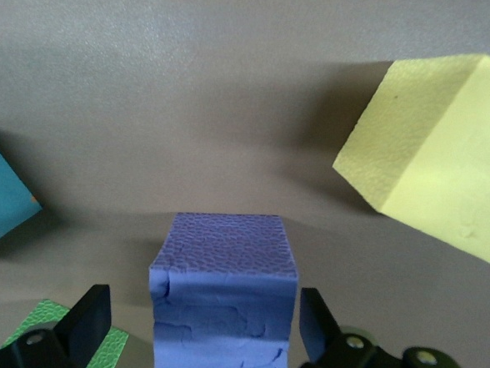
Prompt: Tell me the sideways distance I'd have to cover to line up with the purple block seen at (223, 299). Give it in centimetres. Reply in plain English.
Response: The left-right offset of the purple block seen at (223, 299) with respect to the end effector is 0.9 cm right.

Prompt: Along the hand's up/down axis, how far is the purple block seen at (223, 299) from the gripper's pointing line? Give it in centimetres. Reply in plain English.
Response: To line the gripper up with the purple block seen at (223, 299) in its own frame, it must move 1.8 cm up.

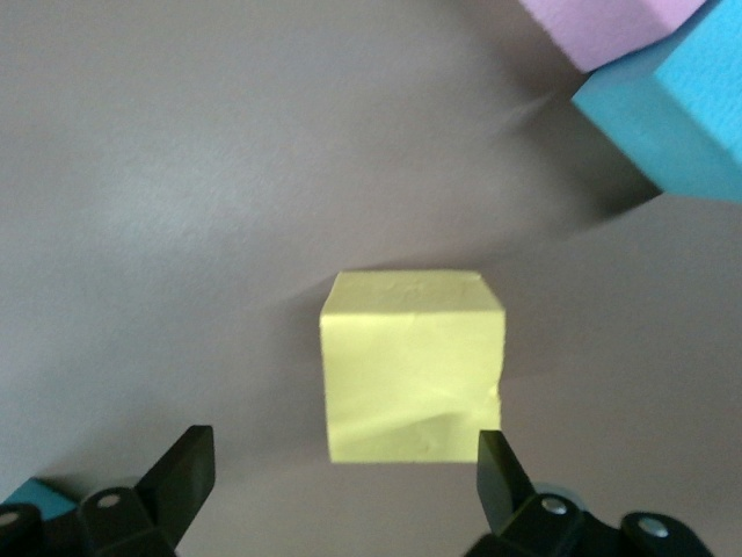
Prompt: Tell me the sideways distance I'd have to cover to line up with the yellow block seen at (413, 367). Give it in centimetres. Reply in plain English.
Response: The left-right offset of the yellow block seen at (413, 367) with respect to the end effector is 2.4 cm right.

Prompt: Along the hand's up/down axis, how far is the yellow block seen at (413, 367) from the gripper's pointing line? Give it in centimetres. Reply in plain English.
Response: To line the gripper up with the yellow block seen at (413, 367) in its own frame, it must move 3.4 cm up.

